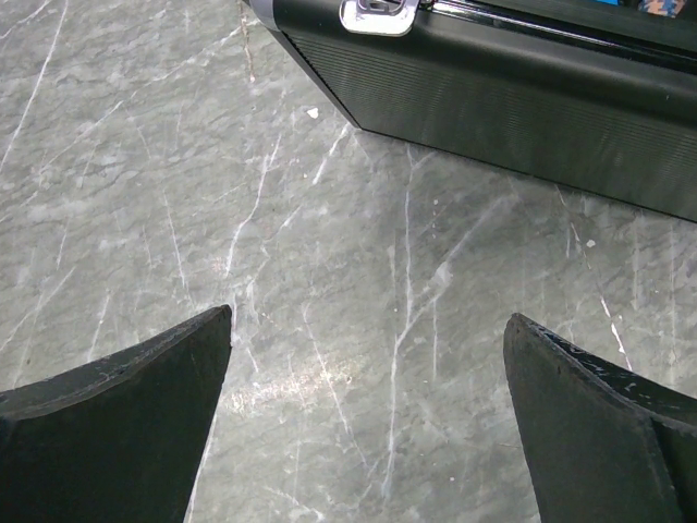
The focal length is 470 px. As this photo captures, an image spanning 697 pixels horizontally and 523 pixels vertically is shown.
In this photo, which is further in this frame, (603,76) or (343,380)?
(343,380)

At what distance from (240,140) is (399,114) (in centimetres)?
18.4

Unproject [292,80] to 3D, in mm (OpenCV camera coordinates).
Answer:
(-50, -164, 431)

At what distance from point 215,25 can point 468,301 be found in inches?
13.83

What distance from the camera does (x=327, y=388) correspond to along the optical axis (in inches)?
13.66

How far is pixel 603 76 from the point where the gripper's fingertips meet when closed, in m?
0.115

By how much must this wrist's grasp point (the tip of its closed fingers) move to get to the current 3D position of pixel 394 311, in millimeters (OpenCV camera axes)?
(30, 20, 210)

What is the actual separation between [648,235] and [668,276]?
3.5cm

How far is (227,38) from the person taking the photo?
0.452 m

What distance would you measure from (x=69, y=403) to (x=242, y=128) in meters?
0.372

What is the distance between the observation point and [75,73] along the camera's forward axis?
0.454 m

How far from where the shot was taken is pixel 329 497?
12.80 inches

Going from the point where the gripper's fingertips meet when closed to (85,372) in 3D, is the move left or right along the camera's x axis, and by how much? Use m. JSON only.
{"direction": "left", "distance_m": 0.058}

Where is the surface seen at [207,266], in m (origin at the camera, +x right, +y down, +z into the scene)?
(-0.111, 0.004, 0.384)

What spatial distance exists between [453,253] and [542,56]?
0.729 ft

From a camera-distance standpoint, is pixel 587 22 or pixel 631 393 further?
pixel 587 22

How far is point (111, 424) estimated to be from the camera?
0.289 feet

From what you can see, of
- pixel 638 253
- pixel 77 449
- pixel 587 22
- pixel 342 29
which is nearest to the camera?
pixel 77 449

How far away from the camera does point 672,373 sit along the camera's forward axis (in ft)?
1.067

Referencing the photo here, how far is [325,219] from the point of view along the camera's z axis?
0.387 meters

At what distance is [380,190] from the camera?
0.390 metres

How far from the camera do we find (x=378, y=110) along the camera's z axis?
0.285 metres

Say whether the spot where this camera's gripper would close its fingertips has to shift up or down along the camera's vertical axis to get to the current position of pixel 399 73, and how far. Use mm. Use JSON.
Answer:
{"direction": "up", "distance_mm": 98}

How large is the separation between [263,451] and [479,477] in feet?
0.504

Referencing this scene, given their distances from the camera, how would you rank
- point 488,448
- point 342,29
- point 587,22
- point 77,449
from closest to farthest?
point 77,449, point 587,22, point 342,29, point 488,448

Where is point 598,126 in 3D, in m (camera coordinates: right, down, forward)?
(0.104, -0.056, 0.188)

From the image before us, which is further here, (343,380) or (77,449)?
(343,380)
